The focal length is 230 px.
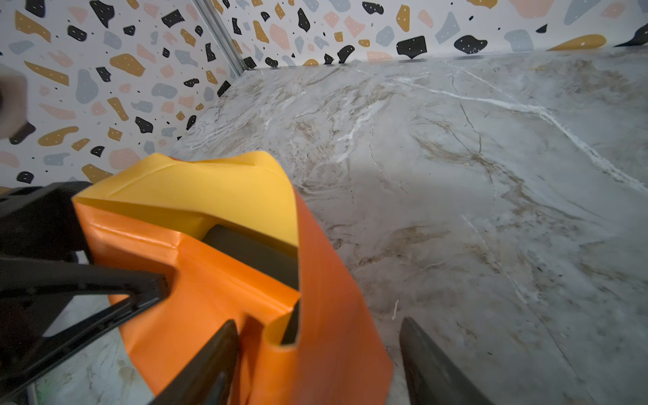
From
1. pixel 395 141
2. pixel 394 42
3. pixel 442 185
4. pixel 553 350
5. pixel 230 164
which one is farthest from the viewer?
pixel 394 42

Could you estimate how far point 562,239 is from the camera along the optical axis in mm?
200

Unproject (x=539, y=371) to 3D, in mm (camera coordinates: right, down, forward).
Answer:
(159, 115, 164)

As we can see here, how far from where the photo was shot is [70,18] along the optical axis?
0.45 metres

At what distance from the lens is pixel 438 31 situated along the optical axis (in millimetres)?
408

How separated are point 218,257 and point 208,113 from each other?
62.3cm

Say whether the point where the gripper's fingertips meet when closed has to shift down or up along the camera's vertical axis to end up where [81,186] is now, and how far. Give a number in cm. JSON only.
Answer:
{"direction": "up", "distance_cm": 6.0}

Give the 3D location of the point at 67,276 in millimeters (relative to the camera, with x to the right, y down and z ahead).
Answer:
(-113, 32, 101)

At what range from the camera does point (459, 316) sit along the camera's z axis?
19.6cm

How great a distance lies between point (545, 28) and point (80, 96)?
33.92 inches

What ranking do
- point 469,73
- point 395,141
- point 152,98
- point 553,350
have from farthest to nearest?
point 152,98, point 469,73, point 395,141, point 553,350

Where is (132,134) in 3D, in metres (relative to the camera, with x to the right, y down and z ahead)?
(-0.465, -0.154, 0.566)

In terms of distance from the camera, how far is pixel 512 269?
0.659 feet

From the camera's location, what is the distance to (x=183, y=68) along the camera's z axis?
0.62 m

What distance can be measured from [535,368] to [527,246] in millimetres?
92

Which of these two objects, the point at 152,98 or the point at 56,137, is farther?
the point at 152,98

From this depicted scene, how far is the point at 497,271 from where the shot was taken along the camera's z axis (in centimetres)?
20.4

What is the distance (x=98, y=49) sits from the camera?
48.8 cm

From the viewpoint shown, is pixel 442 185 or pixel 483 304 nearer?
pixel 483 304

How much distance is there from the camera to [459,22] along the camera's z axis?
38.4 centimetres

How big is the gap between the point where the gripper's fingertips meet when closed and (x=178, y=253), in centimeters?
7.0

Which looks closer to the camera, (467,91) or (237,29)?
(467,91)

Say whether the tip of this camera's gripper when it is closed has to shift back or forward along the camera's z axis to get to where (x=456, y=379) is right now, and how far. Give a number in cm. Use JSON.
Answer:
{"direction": "back", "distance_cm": 3.1}

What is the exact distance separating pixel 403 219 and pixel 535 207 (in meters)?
0.12

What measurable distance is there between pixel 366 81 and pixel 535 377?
0.44 meters

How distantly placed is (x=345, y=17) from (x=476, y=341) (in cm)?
54.8

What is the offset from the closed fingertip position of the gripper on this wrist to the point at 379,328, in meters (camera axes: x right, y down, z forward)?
(0.055, 0.060, 0.116)
